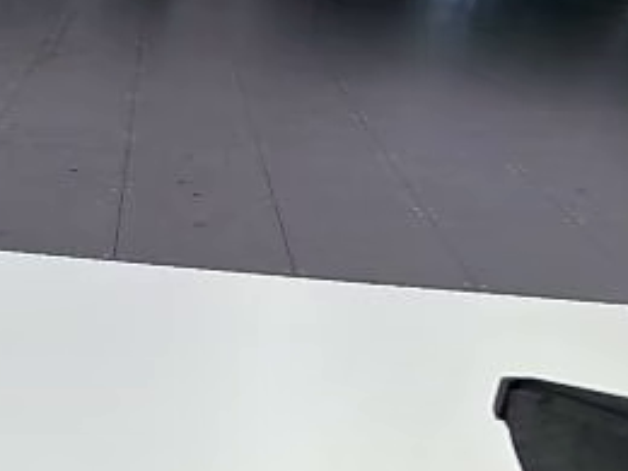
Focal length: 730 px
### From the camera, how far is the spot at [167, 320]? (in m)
0.374 metres

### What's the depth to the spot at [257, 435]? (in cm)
31.7 centimetres

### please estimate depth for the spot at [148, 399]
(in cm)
32.0 centimetres

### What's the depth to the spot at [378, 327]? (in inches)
16.3 inches

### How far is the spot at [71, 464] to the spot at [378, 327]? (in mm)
194 millimetres

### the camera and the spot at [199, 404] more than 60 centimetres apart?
No

